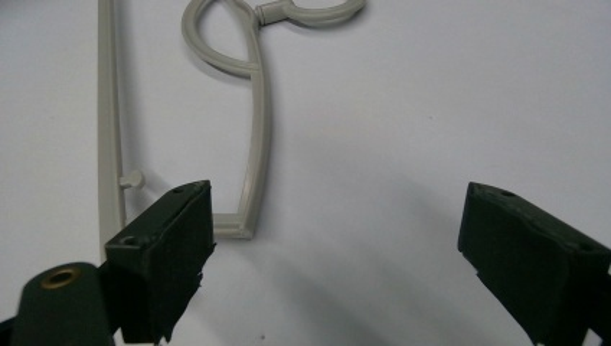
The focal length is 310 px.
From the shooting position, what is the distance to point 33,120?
0.196 metres

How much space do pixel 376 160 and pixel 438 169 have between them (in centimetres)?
3.0

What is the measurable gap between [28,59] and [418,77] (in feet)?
0.910

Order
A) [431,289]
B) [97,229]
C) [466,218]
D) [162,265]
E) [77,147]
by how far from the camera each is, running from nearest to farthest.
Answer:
[162,265] → [466,218] → [431,289] → [97,229] → [77,147]

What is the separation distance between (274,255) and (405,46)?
15.8 cm

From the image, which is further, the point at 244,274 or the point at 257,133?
the point at 257,133

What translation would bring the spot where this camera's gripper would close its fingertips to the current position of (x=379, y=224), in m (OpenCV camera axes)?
(0.025, 0.017, 0.028)

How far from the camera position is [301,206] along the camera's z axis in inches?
5.84

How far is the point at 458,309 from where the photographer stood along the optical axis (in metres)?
0.119

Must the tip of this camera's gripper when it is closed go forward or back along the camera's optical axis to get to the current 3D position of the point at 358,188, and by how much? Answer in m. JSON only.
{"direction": "forward", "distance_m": 0.039}

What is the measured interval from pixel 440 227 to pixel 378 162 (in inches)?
1.67

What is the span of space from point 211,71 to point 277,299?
15.1 centimetres

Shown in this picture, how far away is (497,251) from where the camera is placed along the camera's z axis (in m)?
0.077

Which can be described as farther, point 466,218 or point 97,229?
point 97,229

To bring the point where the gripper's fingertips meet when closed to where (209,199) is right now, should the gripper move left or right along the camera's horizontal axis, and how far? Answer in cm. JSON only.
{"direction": "left", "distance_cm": 3.6}

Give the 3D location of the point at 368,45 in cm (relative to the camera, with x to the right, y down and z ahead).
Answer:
(4.2, -8.5, 20.8)

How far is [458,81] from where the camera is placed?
184 millimetres

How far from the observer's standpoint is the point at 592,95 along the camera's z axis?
0.557ft

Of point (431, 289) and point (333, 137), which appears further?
point (333, 137)

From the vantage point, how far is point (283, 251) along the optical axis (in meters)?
0.138

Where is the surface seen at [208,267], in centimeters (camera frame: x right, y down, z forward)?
(-4.2, 4.1, 13.6)

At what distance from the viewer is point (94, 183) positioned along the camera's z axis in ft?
0.544

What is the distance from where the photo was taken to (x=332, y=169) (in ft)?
0.519

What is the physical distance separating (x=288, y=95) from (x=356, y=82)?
0.137 ft

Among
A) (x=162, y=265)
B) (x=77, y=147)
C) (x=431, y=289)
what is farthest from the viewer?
(x=77, y=147)

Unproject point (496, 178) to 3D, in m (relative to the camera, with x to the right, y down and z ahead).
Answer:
(0.091, 0.003, 0.148)

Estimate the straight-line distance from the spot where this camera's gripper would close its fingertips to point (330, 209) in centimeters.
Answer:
3.6
